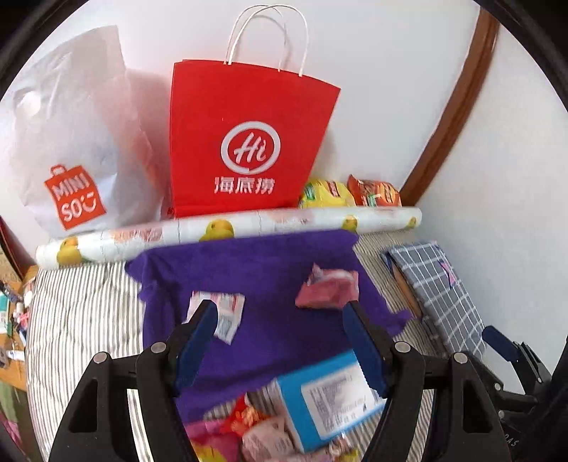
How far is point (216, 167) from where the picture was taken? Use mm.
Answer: 289 mm.
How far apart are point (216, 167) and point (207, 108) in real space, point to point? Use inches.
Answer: 3.6 in.
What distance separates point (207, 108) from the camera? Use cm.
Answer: 21.5 cm.
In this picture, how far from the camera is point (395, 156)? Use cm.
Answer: 53.8 cm.
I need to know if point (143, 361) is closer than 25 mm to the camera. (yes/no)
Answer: No.
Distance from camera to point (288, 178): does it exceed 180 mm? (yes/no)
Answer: Yes.
